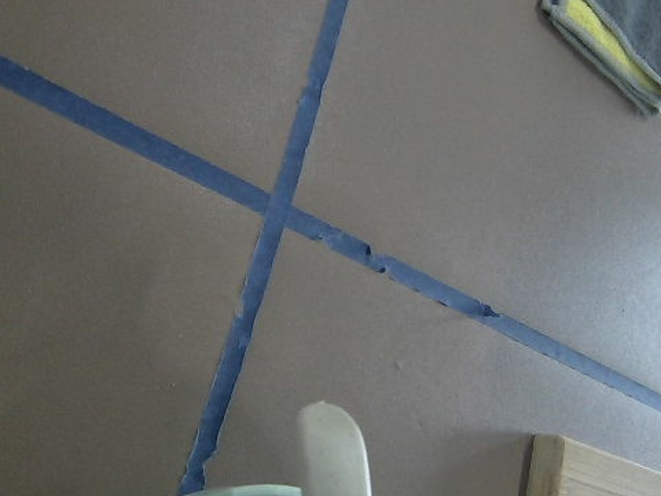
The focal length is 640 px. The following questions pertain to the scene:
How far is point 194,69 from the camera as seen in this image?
250mm

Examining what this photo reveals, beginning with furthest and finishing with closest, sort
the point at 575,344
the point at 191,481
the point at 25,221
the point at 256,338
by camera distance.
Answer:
the point at 575,344
the point at 256,338
the point at 191,481
the point at 25,221

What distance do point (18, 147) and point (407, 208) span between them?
0.557 ft

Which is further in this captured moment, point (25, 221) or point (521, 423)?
point (521, 423)

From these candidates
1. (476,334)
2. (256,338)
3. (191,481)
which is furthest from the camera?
(476,334)

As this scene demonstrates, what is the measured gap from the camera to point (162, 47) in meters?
0.244

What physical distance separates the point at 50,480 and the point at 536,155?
0.291 m

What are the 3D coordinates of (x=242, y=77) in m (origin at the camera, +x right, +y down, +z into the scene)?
(-0.036, -0.070, 0.262)

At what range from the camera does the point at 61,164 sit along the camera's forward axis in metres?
0.217

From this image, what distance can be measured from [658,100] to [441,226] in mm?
207

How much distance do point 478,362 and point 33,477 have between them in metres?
0.207

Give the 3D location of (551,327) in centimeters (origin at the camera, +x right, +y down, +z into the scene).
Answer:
(12.0, 4.3, 35.3)

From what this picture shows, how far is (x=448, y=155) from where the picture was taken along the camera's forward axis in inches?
12.76

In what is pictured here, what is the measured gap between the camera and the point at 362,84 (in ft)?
0.977

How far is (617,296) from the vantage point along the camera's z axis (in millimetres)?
392

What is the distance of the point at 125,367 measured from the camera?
0.220 meters

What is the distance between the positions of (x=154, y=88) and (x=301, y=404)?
0.448 feet

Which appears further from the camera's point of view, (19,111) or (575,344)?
(575,344)

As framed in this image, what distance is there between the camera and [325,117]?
0.930 ft

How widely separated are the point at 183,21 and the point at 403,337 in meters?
0.164

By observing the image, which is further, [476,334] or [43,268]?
[476,334]

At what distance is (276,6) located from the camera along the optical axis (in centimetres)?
27.7

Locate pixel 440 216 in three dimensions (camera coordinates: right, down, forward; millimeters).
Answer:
(53, -15, 316)
